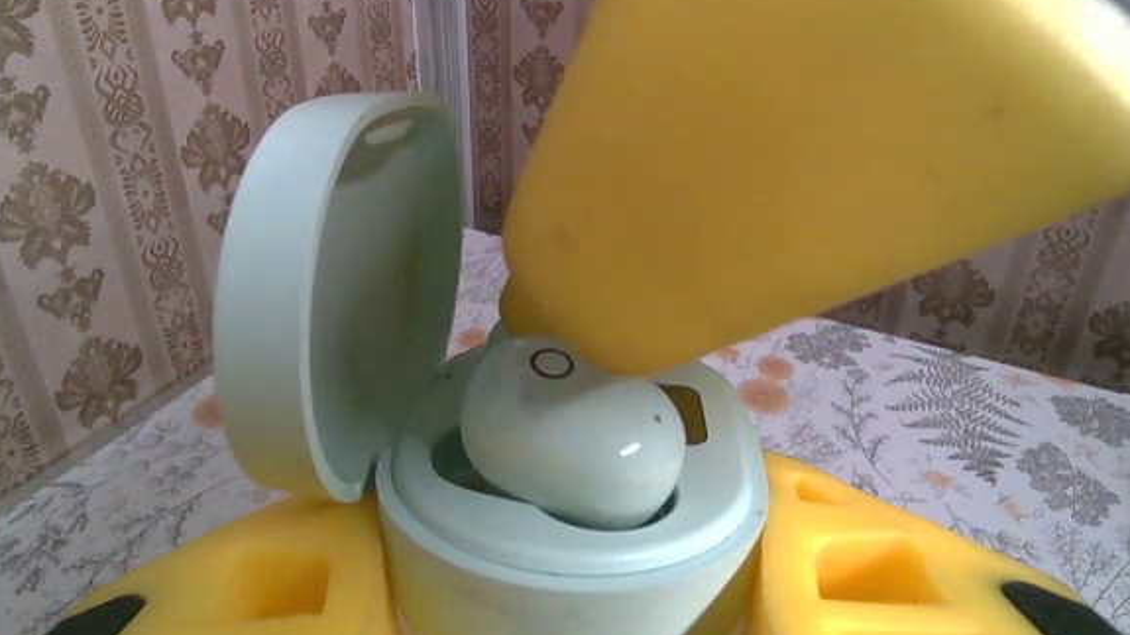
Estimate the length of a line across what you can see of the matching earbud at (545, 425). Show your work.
Actual size ≈ 2.0 cm
Edges: (466, 394), (678, 478)
Size in the image = √((678 - 466)² + (478 - 394)²) = 228 px
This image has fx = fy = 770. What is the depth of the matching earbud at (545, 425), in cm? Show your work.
Depth = focal length × actual size / size in the image = 770 × 2.0 / 228 = 6.8 cm
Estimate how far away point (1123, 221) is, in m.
0.60
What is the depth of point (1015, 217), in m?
0.04
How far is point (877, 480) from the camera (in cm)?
51.1
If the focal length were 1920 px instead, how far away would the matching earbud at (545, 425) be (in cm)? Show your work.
Depth = focal length × actual size / size in the image = 1920 × 2.0 / 228 = 16.8 cm
